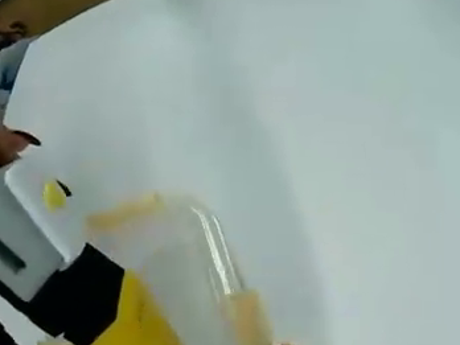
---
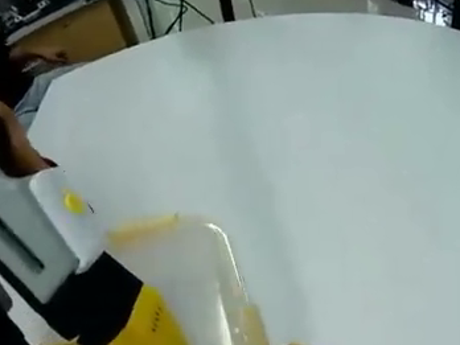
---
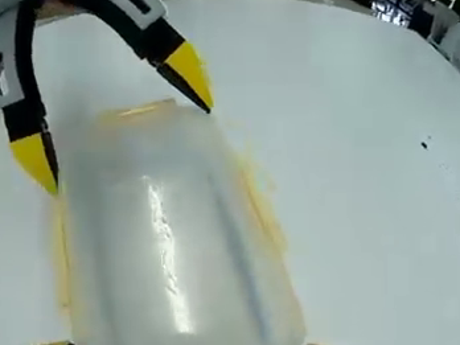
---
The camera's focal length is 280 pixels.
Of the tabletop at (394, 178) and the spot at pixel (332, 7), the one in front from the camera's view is the tabletop at (394, 178).
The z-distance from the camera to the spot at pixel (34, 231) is 0.190 meters.
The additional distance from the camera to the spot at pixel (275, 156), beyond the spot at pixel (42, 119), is 0.133 meters.
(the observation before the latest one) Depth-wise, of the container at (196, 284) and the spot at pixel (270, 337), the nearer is the spot at pixel (270, 337).
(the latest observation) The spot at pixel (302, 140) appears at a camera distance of 0.286 meters.
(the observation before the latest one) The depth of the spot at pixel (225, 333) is 0.168 meters.
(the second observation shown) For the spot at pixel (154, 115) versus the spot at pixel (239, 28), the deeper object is the spot at pixel (239, 28).
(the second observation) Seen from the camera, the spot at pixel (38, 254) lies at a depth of 0.060 meters.
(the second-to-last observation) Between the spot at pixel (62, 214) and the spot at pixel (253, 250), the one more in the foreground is the spot at pixel (62, 214).
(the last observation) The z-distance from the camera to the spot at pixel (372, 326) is 0.181 meters.
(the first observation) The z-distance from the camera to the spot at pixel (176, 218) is 0.207 meters.
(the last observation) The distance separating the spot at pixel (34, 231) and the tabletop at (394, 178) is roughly 0.366 meters.
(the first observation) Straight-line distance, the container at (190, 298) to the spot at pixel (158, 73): 0.231 meters.
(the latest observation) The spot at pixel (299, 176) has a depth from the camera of 0.257 meters.
